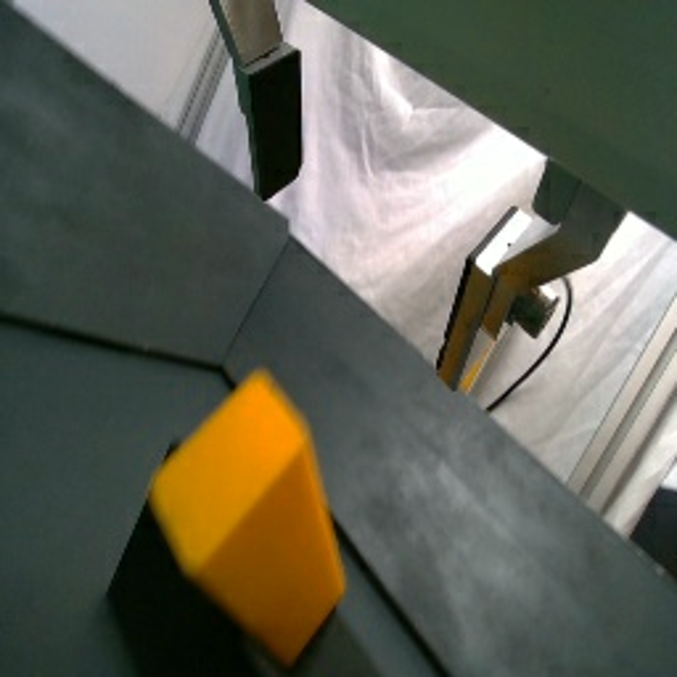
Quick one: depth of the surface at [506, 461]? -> Looks like 44 cm.
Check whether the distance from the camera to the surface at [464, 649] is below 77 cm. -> yes
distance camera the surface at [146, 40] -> Estimated at 88 cm.
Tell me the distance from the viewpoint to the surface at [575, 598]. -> Looks like 37 cm.
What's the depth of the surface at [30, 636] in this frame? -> Estimated at 18 cm.
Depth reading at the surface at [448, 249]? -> It's about 63 cm away.
